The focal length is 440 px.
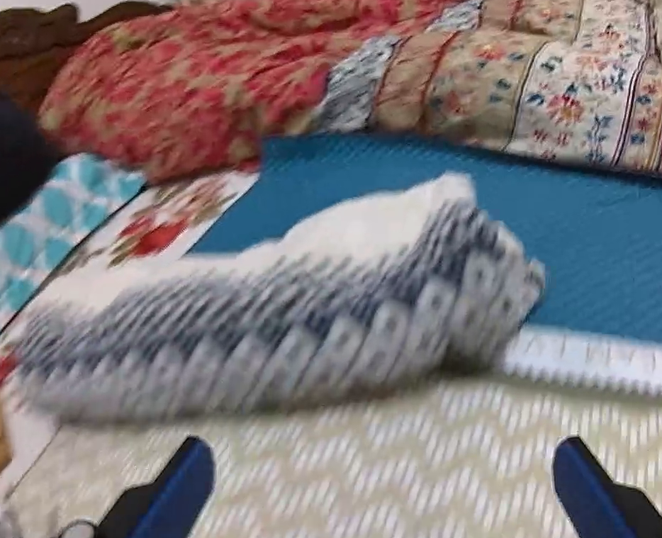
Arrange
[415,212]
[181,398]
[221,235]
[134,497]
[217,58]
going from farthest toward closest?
[217,58]
[221,235]
[415,212]
[181,398]
[134,497]

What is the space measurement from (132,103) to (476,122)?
0.623 meters

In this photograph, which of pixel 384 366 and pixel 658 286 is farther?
pixel 658 286

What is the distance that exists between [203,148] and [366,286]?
51.5cm

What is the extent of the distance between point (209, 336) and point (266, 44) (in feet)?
2.230

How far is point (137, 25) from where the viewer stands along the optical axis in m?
0.872

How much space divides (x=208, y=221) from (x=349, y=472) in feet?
1.416

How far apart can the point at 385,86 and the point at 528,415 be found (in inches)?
18.10

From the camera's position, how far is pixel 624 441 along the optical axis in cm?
21.2

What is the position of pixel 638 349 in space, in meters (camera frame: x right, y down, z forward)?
(0.224, 0.053, 0.259)

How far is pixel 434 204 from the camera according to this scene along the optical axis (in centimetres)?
31.9

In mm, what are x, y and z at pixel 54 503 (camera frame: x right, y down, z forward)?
(-240, 182, 274)

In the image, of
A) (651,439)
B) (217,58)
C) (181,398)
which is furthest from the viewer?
(217,58)

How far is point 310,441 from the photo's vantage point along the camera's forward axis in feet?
0.902

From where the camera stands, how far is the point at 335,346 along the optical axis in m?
0.256

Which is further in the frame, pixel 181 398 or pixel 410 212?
pixel 410 212

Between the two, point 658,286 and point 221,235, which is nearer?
point 658,286

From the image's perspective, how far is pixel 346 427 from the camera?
27.9cm

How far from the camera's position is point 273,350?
0.264 metres

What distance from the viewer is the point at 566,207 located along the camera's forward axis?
1.338 ft

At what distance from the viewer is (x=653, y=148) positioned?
1.273ft

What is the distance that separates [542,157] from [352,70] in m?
0.285

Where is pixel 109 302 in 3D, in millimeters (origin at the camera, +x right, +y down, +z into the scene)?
(-194, 23, 348)
